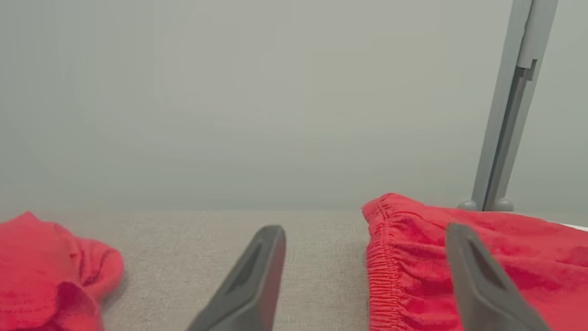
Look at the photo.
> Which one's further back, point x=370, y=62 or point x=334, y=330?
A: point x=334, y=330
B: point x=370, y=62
B: point x=370, y=62
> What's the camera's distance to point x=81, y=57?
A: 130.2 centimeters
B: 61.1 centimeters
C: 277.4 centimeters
B: 61.1 centimeters
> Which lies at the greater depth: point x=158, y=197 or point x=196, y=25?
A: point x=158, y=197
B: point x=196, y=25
A: point x=158, y=197
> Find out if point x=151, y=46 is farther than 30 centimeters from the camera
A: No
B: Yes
B: Yes
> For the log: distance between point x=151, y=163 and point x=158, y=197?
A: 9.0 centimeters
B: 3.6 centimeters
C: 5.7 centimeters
C: 5.7 centimeters
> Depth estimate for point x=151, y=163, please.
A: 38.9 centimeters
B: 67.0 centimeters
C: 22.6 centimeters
B: 67.0 centimeters
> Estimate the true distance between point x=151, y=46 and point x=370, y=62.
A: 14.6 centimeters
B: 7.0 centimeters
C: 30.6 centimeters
C: 30.6 centimeters
